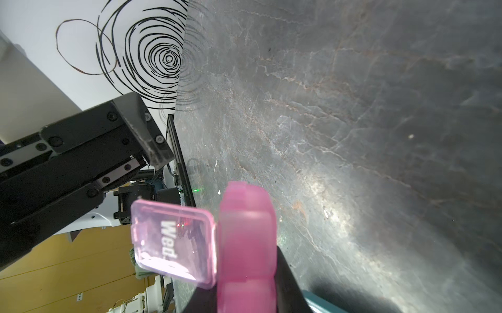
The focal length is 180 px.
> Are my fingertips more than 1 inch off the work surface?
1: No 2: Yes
2: Yes
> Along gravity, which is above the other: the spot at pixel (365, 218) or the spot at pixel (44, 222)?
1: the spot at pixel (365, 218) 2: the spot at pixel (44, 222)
2: the spot at pixel (44, 222)
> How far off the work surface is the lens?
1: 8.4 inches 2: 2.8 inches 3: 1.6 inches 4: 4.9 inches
4: 4.9 inches
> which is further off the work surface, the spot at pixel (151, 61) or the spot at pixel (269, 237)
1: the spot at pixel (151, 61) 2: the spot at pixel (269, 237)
2: the spot at pixel (269, 237)
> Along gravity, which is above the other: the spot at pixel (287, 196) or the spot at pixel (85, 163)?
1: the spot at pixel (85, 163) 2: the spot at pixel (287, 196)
1: the spot at pixel (85, 163)
